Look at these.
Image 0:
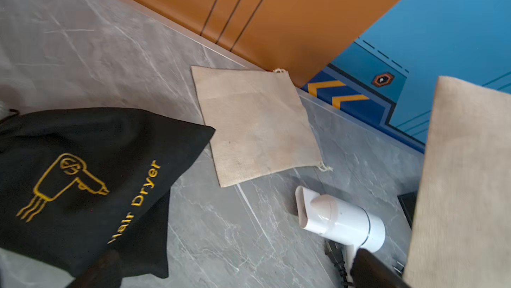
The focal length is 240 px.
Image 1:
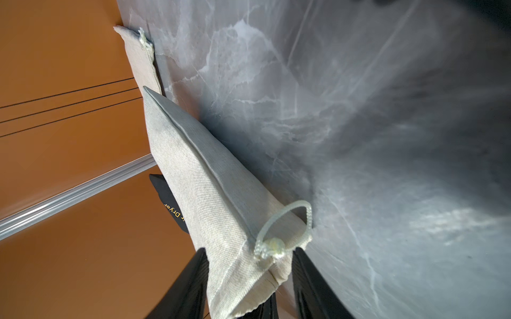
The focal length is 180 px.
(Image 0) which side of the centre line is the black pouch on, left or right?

left

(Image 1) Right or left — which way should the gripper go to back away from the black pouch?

right

